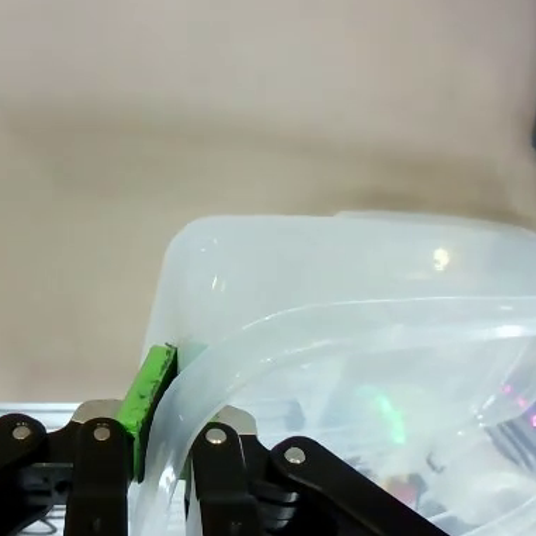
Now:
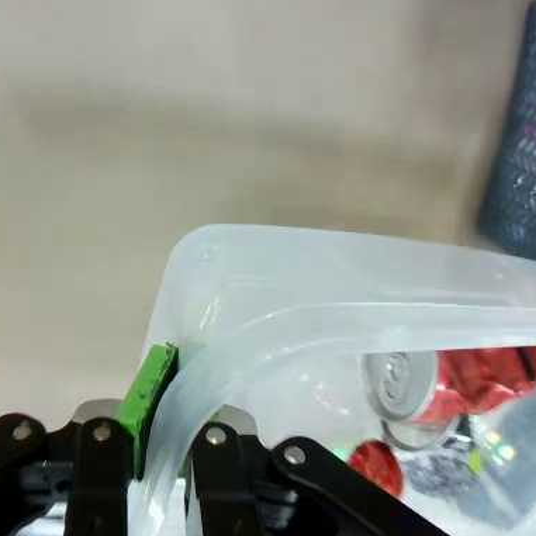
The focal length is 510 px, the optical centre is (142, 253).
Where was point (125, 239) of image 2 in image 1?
[156, 115]
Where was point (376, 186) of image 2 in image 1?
[429, 73]
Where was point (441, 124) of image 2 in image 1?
[491, 14]
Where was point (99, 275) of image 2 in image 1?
[125, 157]
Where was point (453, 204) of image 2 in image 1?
[508, 105]
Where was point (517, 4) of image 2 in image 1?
out of view
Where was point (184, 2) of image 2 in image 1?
out of view
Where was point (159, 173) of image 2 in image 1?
[194, 38]
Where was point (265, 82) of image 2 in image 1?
out of view
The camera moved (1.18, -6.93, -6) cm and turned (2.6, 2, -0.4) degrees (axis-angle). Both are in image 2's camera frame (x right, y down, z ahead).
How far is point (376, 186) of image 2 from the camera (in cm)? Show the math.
Match in image 1: (429, 73)
Lens distortion: too large to triangulate
Estimated depth: about 43.3 cm
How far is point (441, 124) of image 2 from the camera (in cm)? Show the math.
Match in image 1: (491, 14)
Lens distortion: too large to triangulate
Estimated depth: about 42.0 cm
